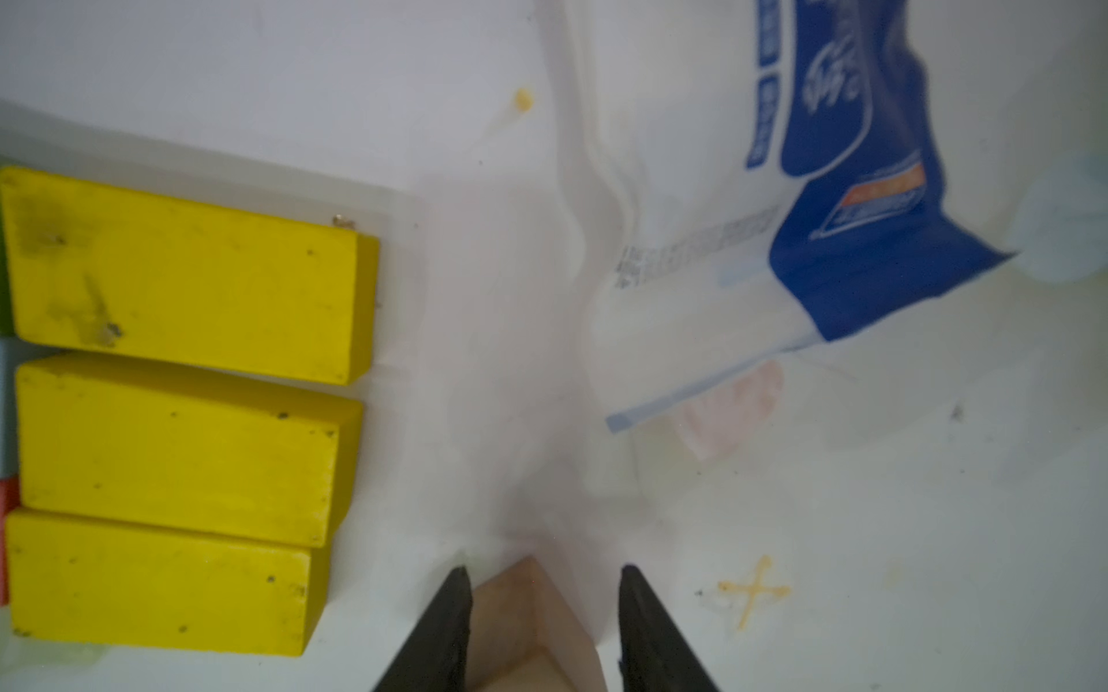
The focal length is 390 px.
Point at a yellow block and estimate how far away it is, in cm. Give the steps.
Location: (144, 275)
Edge pixels: (170, 361), (195, 202)
Size in pixels = √((195 − 170)² + (361 − 202)²) = 161 px
True size ≈ 3.1 cm
Depth = focal length × true size / size in pixels = 390 × 3.1 / 161 = 7.5 cm
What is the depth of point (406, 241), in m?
0.092
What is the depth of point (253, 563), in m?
0.092
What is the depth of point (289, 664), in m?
0.118
